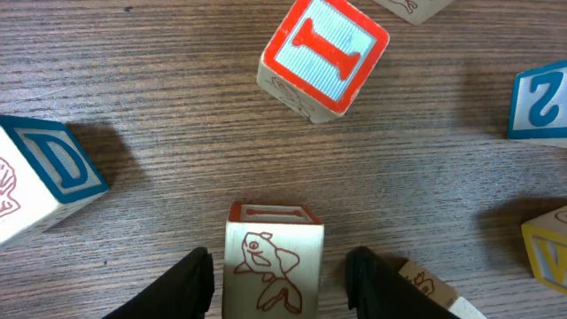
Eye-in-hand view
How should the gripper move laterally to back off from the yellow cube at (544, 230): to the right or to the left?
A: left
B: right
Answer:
A
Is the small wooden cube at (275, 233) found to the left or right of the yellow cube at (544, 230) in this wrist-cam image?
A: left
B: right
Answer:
A
